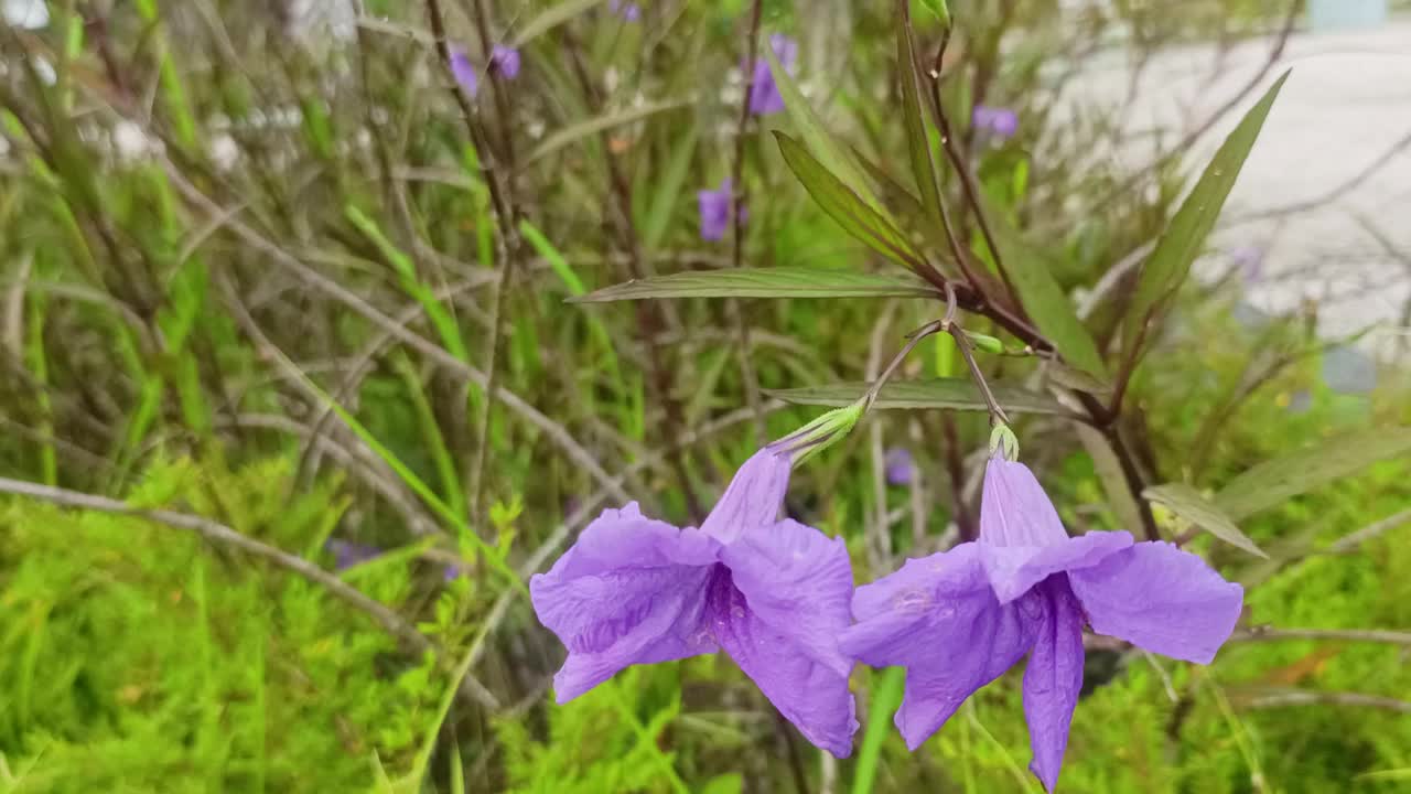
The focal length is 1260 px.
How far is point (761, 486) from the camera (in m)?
0.175
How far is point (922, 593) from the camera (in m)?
0.154
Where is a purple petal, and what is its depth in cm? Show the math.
Location: (790, 628)
Edge pixels: (765, 528), (830, 752)
Size in pixels = sqrt((830 - 765)^2 + (752 - 528)^2) = 233 px
Real size: about 3.0 cm
Distance = focal length * real size / size in pixels = 1260 * 3.0 / 233 = 16.2 cm
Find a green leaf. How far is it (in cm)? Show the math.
Location: (764, 285)
Edge pixels: (569, 301), (933, 287)
Size in pixels = sqrt((933 - 569)^2 + (301 - 287)^2) = 364 px
Real size: about 5.5 cm
Distance = focal length * real size / size in pixels = 1260 * 5.5 / 364 = 19.0 cm
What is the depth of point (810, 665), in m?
0.161
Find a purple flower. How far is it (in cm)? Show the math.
Location: (1031, 613)
Edge pixels: (841, 642), (1236, 586)
Size in pixels = sqrt((1236 - 841)^2 + (642 - 586)^2) = 399 px
Real size: about 5.0 cm
Distance = focal length * real size / size in pixels = 1260 * 5.0 / 399 = 15.8 cm
